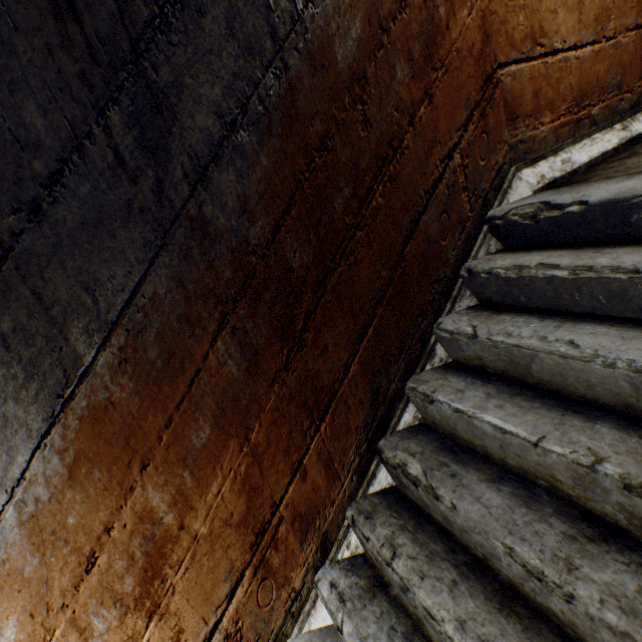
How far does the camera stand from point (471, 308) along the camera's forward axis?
1.51 metres

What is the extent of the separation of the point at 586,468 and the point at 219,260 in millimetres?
1218

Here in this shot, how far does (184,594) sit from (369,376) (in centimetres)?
102

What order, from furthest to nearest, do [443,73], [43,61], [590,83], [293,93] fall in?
[590,83] > [443,73] > [293,93] > [43,61]

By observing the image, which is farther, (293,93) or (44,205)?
(293,93)

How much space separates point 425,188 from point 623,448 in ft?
3.66

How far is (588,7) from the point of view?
1.78m

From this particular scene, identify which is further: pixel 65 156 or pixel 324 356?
pixel 324 356

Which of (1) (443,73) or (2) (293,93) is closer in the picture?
(2) (293,93)

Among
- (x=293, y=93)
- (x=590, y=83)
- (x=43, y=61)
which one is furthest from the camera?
(x=590, y=83)

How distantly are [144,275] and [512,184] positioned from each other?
173 cm

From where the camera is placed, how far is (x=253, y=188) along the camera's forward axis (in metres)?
1.04

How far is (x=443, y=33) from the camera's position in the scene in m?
1.32

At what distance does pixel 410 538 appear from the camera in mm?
1197

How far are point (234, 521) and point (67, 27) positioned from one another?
4.96 ft

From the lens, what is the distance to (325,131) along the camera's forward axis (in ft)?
3.70

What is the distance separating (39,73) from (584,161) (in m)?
2.41

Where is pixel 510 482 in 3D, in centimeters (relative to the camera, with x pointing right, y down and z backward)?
(63, 54, -107)

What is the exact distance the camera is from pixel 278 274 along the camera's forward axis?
43.9 inches

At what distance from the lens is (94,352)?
0.89m

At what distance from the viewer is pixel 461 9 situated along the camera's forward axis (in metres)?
1.35

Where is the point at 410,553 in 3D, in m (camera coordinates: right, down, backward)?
(0.32, 0.83, -1.15)

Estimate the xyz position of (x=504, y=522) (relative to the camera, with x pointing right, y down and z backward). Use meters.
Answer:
(0.55, 0.61, -0.97)
